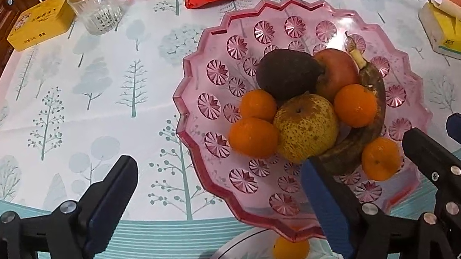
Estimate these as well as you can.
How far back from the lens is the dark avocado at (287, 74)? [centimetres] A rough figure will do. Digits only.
23

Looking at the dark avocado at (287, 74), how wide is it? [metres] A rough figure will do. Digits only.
0.06

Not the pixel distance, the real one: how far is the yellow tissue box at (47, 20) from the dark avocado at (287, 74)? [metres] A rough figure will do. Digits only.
0.47

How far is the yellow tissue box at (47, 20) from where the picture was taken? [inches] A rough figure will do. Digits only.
15

